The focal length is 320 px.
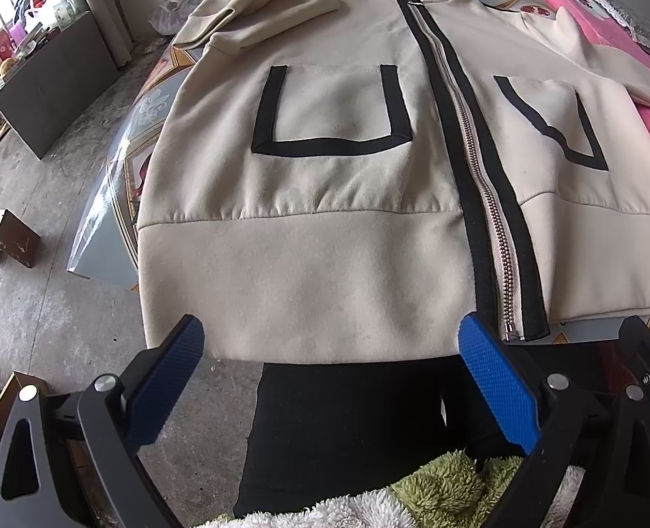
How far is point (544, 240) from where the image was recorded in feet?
0.550

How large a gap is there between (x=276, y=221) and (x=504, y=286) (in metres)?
0.147

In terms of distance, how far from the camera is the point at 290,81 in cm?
25.2

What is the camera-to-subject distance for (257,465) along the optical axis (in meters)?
0.220

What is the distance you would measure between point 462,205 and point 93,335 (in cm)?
86.6

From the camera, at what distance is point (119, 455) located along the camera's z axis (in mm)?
45

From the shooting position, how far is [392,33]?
0.282 metres

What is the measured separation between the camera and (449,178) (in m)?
0.203

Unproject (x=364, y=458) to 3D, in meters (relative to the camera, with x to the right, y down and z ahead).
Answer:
(0.028, 0.151, 0.210)

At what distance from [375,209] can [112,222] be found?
0.680 feet

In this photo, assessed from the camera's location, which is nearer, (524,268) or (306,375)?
(524,268)

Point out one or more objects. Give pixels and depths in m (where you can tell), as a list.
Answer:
- small box (1, 237)
- cream zip-up jacket (310, 191): 0.203 m
- dark cabinet (51, 75)

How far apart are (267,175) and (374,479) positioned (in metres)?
0.238

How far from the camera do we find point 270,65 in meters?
0.266

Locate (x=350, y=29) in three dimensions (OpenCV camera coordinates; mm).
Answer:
(28, -266, 290)

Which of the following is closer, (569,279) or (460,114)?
(569,279)

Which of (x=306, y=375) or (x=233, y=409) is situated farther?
(x=233, y=409)

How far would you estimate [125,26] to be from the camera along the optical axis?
3.333 ft
